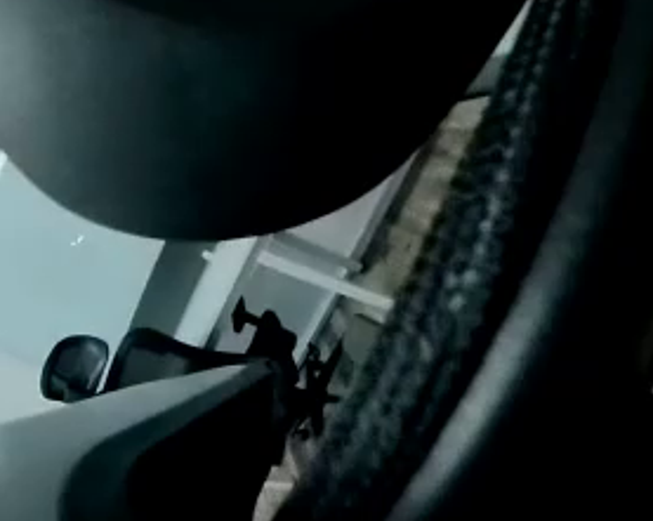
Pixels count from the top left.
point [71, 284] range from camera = 178.4 centimetres
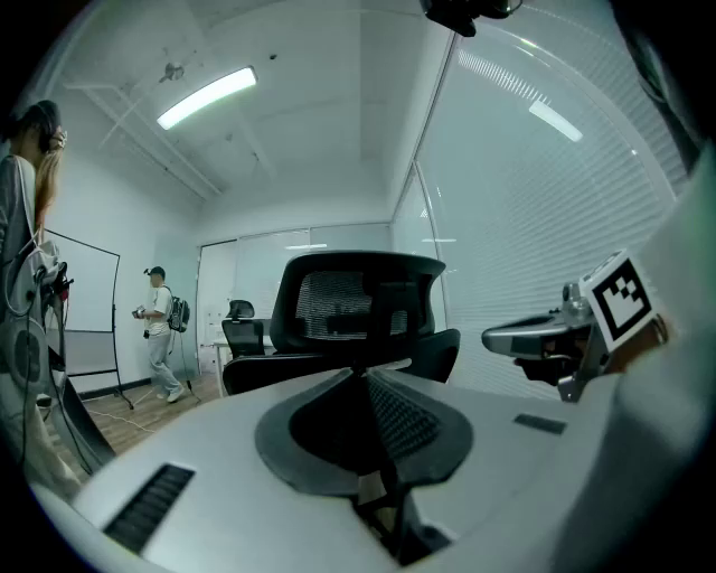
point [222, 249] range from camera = 256.8 centimetres
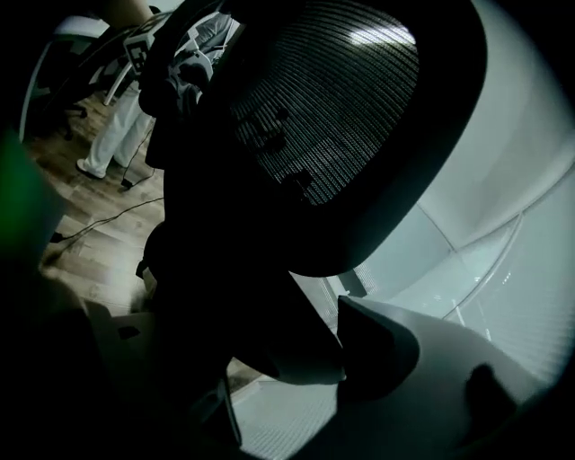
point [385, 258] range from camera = 167.0 centimetres
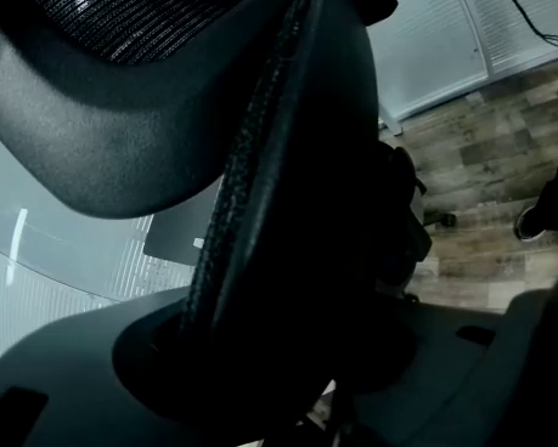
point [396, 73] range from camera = 68.1 centimetres
